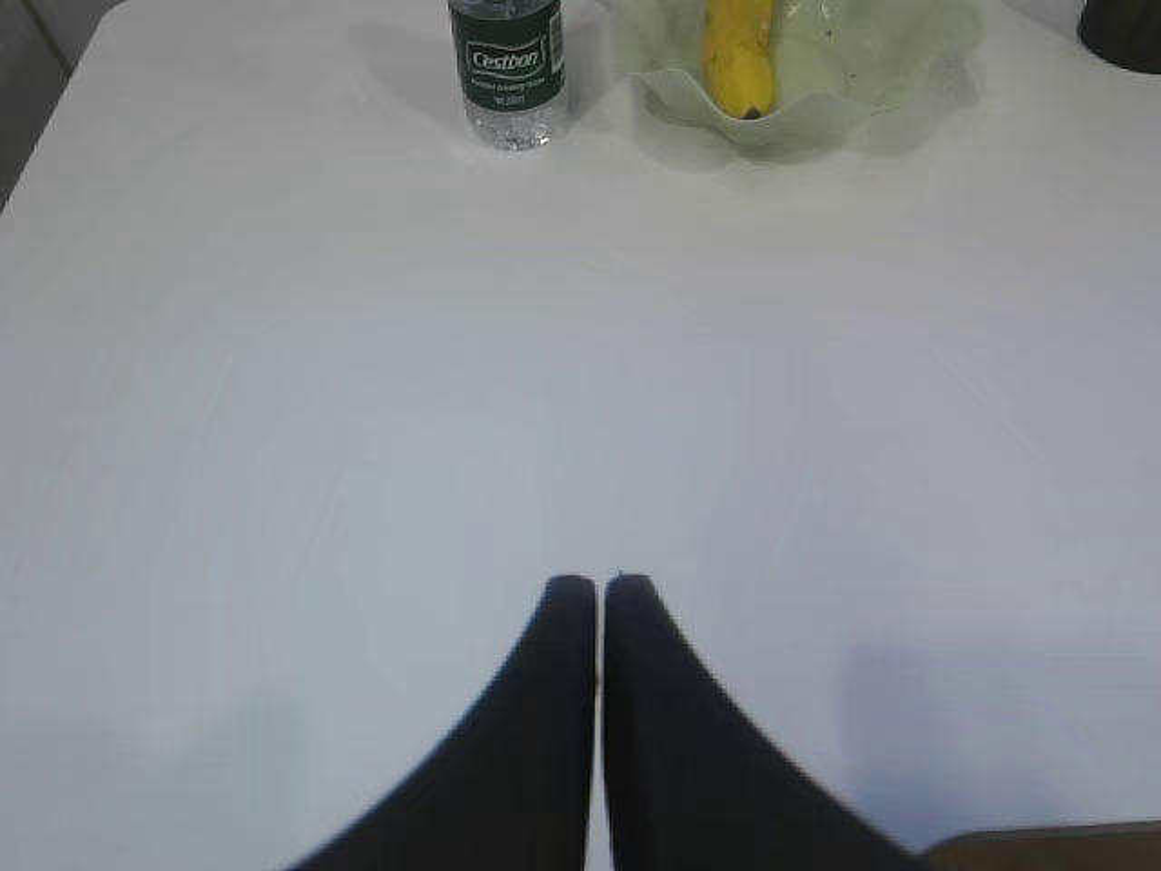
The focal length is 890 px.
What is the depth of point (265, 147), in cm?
52.6
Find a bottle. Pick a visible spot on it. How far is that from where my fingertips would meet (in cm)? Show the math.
Where the fingertips would meet: at (599, 641), depth ~ 12.0 cm
Bottle: at (508, 64), depth ~ 47.7 cm
Forward = object depth - fingertip depth = 47.7 - 12.0 = 35.7 cm
Right of the fingertips ~ -4.2 cm
Down from the fingertips ~ -21.4 cm
Straight-line distance = sqrt(forward**2 + right**2 + down**2) = sqrt(35.7**2 + (-4.2)**2 + (-21.4)**2) = 41.8 cm
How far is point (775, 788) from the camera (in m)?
0.07
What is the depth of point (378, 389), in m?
0.42
